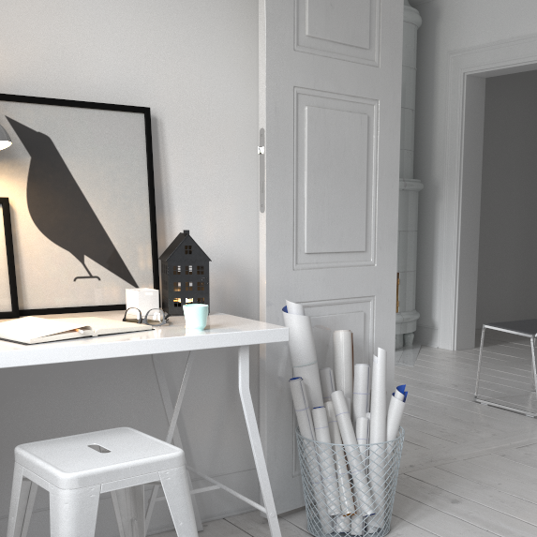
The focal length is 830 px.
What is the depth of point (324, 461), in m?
2.75
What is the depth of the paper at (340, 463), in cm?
282.4
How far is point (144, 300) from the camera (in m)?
2.41
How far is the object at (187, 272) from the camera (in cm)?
246.8
